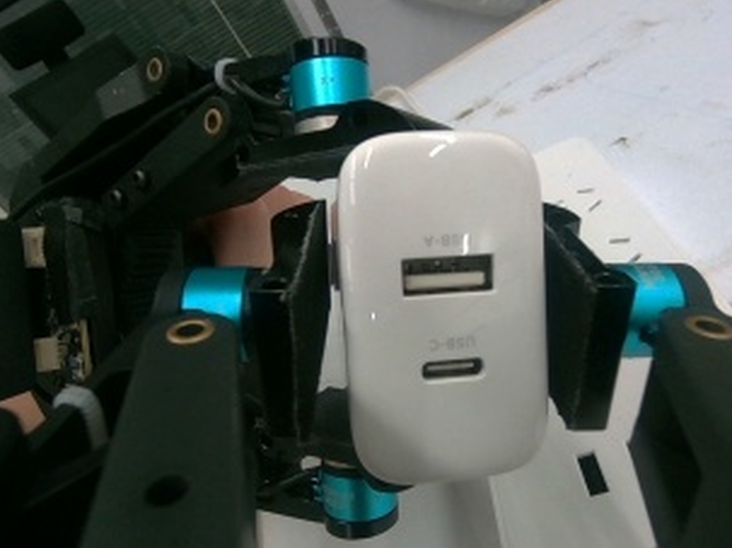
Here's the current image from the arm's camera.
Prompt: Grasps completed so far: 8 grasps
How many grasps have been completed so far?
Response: 8 grasps

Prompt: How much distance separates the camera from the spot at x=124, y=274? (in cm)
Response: 13.5

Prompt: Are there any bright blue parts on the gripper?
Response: Yes, there are.

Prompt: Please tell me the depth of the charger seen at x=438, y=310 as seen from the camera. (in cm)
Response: 7.9

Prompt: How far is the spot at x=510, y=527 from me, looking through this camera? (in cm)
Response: 14.1

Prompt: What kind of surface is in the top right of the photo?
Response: A white tabletop with marks

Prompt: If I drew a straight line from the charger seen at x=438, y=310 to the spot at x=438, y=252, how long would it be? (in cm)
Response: 0.9

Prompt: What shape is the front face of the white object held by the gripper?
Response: It is a rectangle with rounded corners.

